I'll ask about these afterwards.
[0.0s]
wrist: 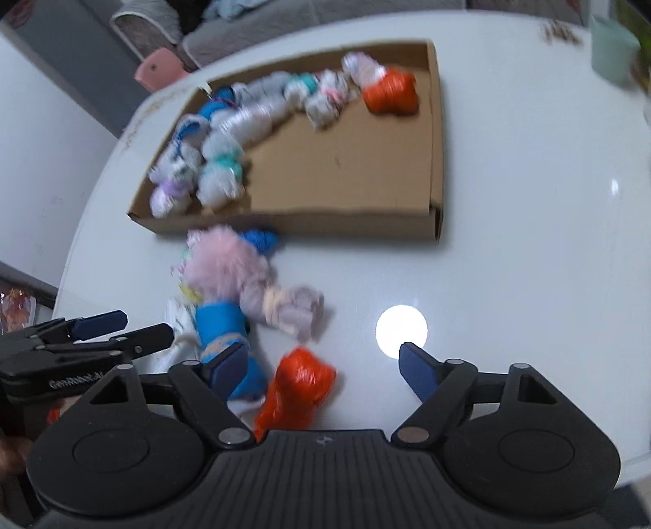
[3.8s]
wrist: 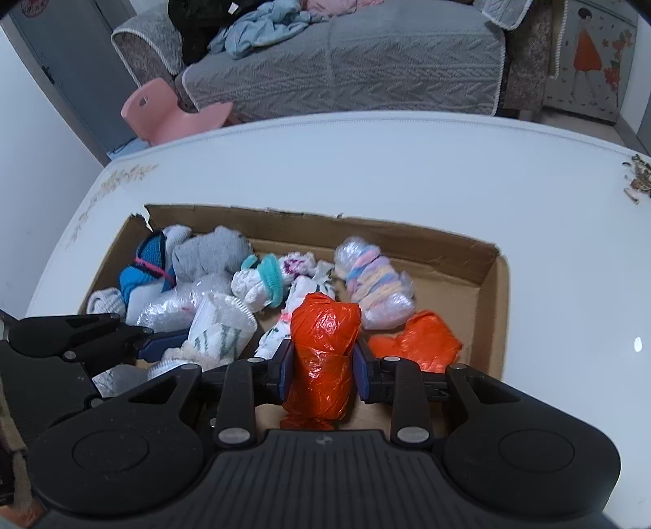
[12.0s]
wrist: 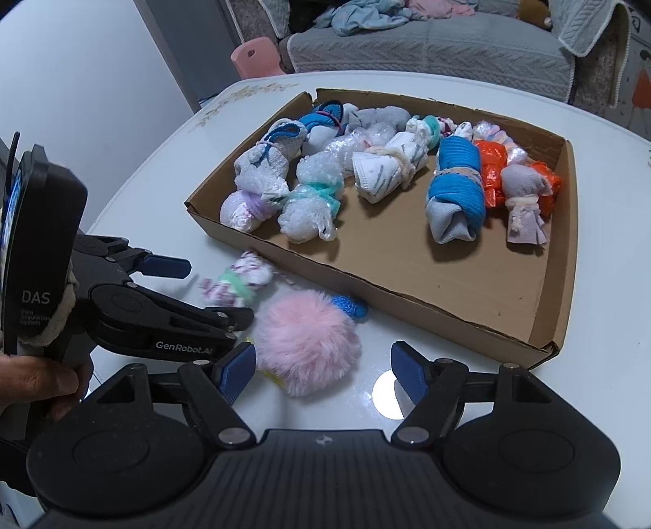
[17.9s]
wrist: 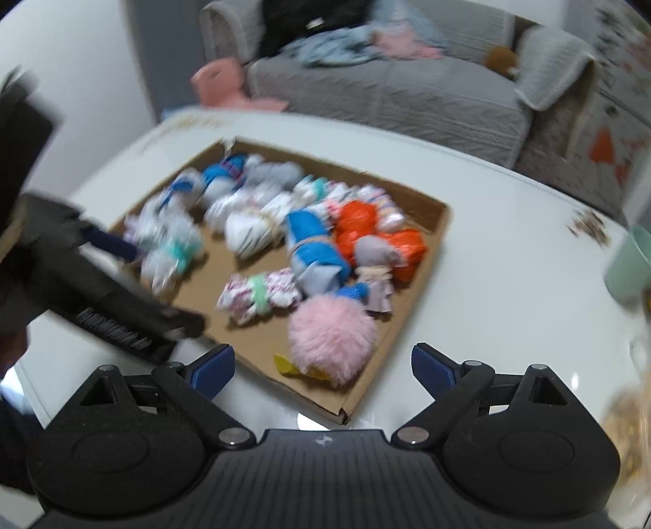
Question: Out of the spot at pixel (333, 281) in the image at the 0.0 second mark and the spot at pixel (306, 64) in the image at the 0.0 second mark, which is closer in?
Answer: The spot at pixel (333, 281) in the image at the 0.0 second mark, I think.

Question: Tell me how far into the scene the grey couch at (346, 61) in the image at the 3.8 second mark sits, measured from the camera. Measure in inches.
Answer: About 26.3 inches from the camera.

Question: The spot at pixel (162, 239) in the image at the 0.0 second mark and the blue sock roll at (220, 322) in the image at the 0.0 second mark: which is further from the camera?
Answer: The spot at pixel (162, 239) in the image at the 0.0 second mark.

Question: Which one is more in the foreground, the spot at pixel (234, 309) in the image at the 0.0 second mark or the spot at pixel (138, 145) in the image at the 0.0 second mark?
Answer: The spot at pixel (234, 309) in the image at the 0.0 second mark is closer.

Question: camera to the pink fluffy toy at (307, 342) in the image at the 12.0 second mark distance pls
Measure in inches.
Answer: It's about 6.4 inches away.

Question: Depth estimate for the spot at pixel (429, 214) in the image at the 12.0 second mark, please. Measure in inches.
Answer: Close to 7.3 inches.

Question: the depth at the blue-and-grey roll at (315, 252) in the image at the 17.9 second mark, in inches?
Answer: Roughly 8.8 inches from the viewpoint.

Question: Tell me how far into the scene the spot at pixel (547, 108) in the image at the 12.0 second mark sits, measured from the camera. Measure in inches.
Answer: Approximately 10.6 inches.

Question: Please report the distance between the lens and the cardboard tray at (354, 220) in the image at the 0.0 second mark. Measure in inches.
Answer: It's roughly 7.8 inches from the lens.

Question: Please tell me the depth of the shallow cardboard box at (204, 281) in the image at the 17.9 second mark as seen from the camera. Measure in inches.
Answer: Approximately 10.3 inches.

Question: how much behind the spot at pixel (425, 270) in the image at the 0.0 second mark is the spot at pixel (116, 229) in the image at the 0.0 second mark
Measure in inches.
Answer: Depth difference is 7.2 inches.

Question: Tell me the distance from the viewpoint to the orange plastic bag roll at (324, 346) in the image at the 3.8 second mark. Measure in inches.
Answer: Close to 4.8 inches.

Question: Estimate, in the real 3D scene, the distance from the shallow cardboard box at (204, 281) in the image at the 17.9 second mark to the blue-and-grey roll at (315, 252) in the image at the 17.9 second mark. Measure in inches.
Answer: It's about 4.5 inches.

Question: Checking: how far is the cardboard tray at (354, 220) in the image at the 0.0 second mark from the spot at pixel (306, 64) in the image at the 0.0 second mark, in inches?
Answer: They're about 8.7 inches apart.

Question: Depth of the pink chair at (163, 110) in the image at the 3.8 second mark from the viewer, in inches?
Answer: Somewhere near 29.1 inches.

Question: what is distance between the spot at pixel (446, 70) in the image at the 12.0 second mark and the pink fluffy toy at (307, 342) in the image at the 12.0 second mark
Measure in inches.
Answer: It's about 39.0 inches.

